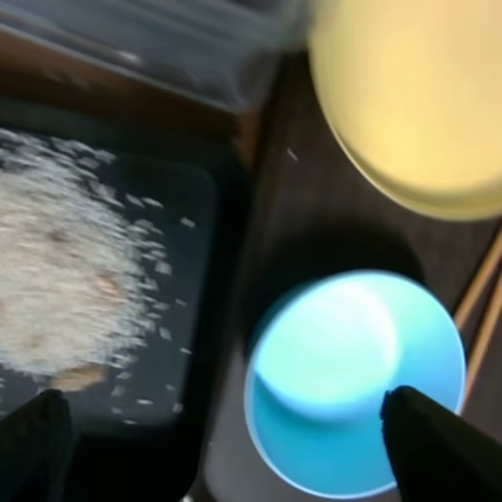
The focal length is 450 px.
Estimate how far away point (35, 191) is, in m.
0.231
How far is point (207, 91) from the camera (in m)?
0.240
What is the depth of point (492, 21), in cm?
26.5
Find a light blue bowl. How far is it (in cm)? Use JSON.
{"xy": [357, 333], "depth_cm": 27.4}
